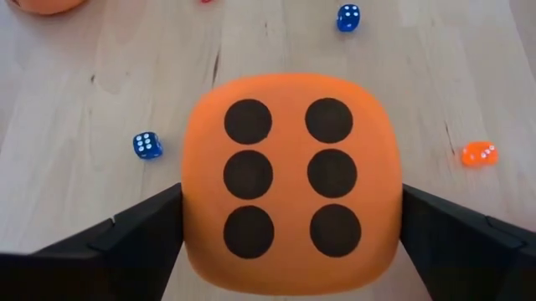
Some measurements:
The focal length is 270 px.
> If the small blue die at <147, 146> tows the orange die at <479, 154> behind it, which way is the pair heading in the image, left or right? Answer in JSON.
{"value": "left"}
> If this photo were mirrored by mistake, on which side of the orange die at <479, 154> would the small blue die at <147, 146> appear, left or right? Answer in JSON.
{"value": "right"}
